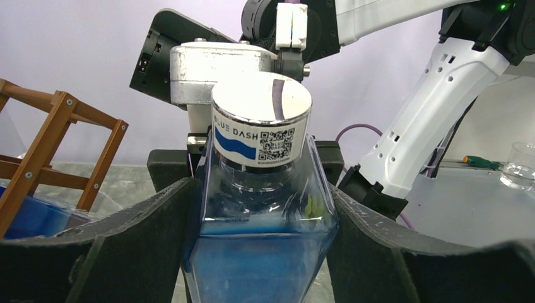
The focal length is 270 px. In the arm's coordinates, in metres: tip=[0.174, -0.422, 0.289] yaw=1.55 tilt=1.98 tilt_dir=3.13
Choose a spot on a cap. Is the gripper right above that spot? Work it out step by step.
Cap: pixel (260, 100)
Going straight down, the gripper lands at: (255, 185)
Gap right in the image ≈ 0.003 m
Gap up in the image ≈ -0.041 m (as if seen from straight overhead; perspective puts the point's pixel above the landing spot)
Image right, in the arm's axes = (cos(yaw), sin(yaw)) = (cos(1.55), sin(1.55)) = (0.021, 1.000)
Image up, in the arm's axes = (-sin(yaw), cos(yaw)) = (-1.000, 0.021)
Move = gap right × image right + gap up × image up = 0.003 × (0.021, 1.000) + (-0.041) × (-1.000, 0.021) = (0.041, 0.002) m
Goal = tip + move = (0.174, -0.422) + (0.041, 0.002) = (0.215, -0.420) m
Distance to move = √(0.041² + 0.002²) = 0.041 m
Lined up (within 0.02 m)? 0.041 ≥ 0.02, so no
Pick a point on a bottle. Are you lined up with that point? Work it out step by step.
Bottle: pixel (264, 225)
Going straight down, the gripper lands at: (255, 185)
Gap right in the image ≈ 0.005 m
Gap up in the image ≈ -0.051 m
Image right, in the arm's axes = (cos(yaw), sin(yaw)) = (cos(1.55), sin(1.55)) = (0.021, 1.000)
Image up, in the arm's axes = (-sin(yaw), cos(yaw)) = (-1.000, 0.021)
Move = gap right × image right + gap up × image up = 0.005 × (0.021, 1.000) + (-0.051) × (-1.000, 0.021) = (0.051, 0.004) m
Goal = tip + move = (0.174, -0.422) + (0.051, 0.004) = (0.225, -0.418) m
Distance to move = √(0.051² + 0.004²) = 0.051 m
Lined up (within 0.02 m)? 0.051 ≥ 0.02, so no
